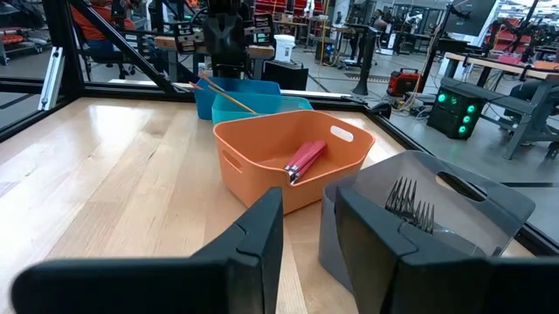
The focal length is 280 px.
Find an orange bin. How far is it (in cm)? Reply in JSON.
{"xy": [258, 142], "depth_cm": 46.5}
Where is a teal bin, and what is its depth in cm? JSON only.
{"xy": [266, 104], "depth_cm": 61.8}
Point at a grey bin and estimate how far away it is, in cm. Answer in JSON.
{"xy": [487, 221], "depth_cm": 32.0}
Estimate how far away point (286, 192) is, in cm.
32.9
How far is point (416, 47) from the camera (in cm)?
408.8
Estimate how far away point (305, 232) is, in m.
0.319
